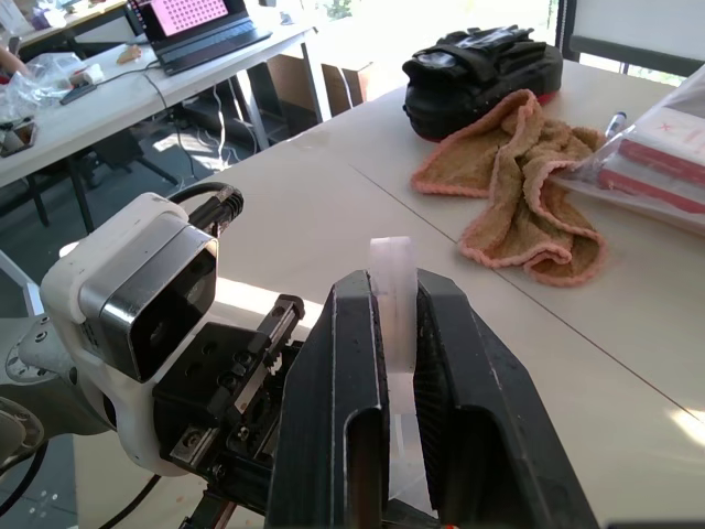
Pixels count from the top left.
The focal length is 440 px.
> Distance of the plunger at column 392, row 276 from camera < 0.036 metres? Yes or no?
no
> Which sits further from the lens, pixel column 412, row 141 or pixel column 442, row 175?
pixel column 412, row 141
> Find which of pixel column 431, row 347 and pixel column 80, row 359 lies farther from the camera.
pixel column 80, row 359
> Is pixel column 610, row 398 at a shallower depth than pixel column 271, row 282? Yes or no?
yes
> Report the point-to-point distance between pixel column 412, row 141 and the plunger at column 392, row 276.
0.545 metres
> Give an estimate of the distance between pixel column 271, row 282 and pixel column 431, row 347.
0.399 metres
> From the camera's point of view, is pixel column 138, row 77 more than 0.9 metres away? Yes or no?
yes
